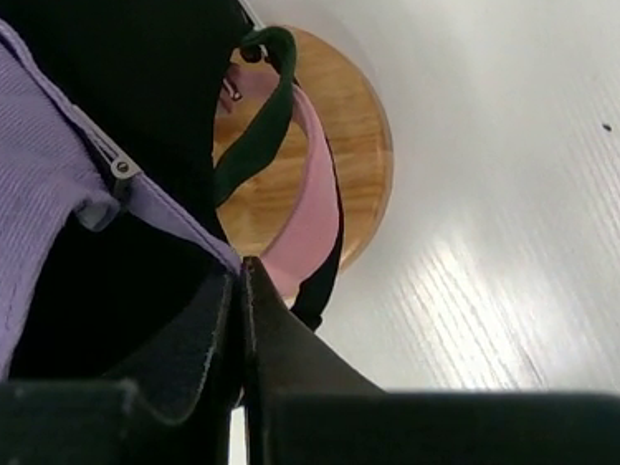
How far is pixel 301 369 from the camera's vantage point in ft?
0.28

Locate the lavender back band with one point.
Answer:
(126,177)

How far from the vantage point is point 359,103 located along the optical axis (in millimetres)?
341

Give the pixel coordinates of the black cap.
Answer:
(108,7)

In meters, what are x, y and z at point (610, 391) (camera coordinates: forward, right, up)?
(0.330, 0.144, -0.075)

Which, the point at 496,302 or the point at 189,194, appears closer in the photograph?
the point at 189,194

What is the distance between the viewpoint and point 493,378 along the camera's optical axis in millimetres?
347

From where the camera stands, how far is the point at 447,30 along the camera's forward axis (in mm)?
335

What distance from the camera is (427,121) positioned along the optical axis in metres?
0.34

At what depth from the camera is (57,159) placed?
13.9 cm

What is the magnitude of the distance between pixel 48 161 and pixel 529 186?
25.5 cm

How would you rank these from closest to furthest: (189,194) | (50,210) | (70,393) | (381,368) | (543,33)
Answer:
1. (70,393)
2. (50,210)
3. (189,194)
4. (543,33)
5. (381,368)

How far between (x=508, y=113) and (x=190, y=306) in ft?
0.86

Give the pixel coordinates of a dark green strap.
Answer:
(265, 124)

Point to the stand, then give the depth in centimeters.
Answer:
(352,141), 34.2 centimeters

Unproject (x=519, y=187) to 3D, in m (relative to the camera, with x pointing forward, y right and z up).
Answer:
(0.332, 0.104, 0.024)

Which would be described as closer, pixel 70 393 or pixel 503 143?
pixel 70 393

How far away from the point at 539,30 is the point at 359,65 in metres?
0.09

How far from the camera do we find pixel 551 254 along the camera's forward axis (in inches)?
13.05

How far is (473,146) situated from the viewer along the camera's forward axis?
33.7 centimetres

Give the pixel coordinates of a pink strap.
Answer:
(314, 212)

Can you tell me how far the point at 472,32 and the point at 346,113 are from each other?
0.246ft
